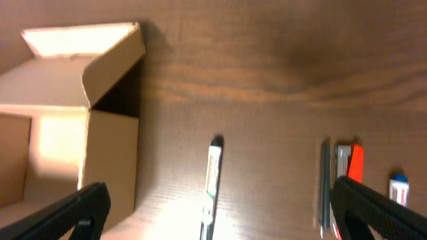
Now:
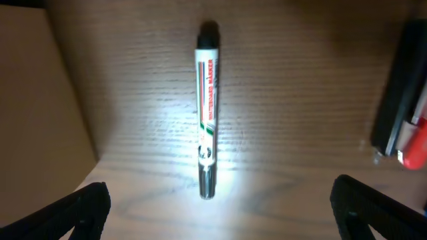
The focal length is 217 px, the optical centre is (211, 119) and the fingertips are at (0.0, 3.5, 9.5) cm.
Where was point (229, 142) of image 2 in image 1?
[223, 208]
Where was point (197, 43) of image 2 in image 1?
[211, 143]
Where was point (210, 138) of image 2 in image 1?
[211, 201]
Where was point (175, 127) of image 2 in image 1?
[190, 192]
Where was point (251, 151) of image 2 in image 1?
[238, 217]
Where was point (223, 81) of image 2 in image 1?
[223, 166]
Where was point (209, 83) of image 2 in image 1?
[214, 165]
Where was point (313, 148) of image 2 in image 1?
[281, 221]
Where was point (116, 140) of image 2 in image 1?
[150, 197]
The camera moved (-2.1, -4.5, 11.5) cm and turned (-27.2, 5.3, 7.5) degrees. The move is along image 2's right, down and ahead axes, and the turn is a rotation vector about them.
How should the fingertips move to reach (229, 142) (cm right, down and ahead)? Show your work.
Same point in image 1: (223, 208)
Lens distortion: small
With the camera's turn undone = (223, 208) rotated by (27.2, -5.3, -7.5) degrees = (207, 100)
Disparity in y = 100 - 142 = -42 px
Pixels from centre = 100 - 119 = -19 px
Depth = (focal length * move down - pixels from centre * move ahead) / disparity = (217 * (-4.5) - (-19) * 11.5) / (-42) = (-976.5 - (-218.5)) / (-42) = -758 / (-42) = 18.0 cm
Right of the camera = (x - centre x) * depth / focal length = (229 - 211) * 18.0 / 217 = 1.5 cm
Down from the camera = (y - centre y) * depth / focal length = (142 - 119) * 18.0 / 217 = 1.9 cm
From the fingertips = (right, down, depth) - fingertips = (1.5, 1.9, 18.0) - (0.0, 3.5, 9.5) = (1.5, -1.6, 8.5) cm
If I closed now, would that point be between the fingertips? no
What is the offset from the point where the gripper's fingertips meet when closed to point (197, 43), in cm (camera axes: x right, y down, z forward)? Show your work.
Same point in image 1: (211, 143)
Lens distortion: small
With the camera's turn undone = (211, 143) rotated by (27.2, -5.3, -7.5) degrees = (186, 37)
Disparity in x = 186 - 197 = -11 px
Pixels from centre = 186 - 211 = -25 px
Depth = (focal length * move right - pixels from centre * move ahead) / disparity = (217 * (-2.1) - (-25) * 11.5) / (-11) = (-455.7 - (-287.5)) / (-11) = -168.2 / (-11) = 15.3 cm
Right of the camera = (x - centre x) * depth / focal length = (197 - 211) * 15.3 / 217 = -1.0 cm
Down from the camera = (y - centre y) * depth / focal length = (43 - 119) * 15.3 / 217 = -5.4 cm
From the fingertips = (right, down, depth) - fingertips = (-1.0, -5.4, 15.3) - (0.0, 3.5, 9.5) = (-1.0, -8.9, 5.8) cm
If I closed now, would that point be between the fingertips? no
